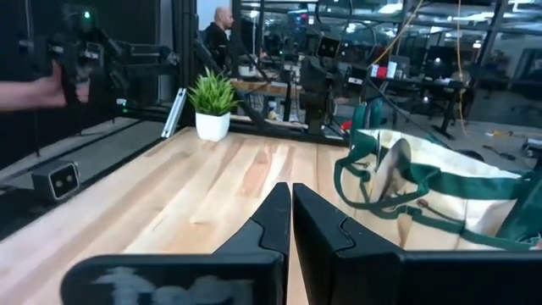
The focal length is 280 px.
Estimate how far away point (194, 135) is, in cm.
72.2
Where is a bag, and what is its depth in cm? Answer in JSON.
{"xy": [437, 200], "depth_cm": 24.5}
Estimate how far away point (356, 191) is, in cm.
33.1
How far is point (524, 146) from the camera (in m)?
3.71
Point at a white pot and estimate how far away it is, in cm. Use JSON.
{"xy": [212, 125], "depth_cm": 67.4}
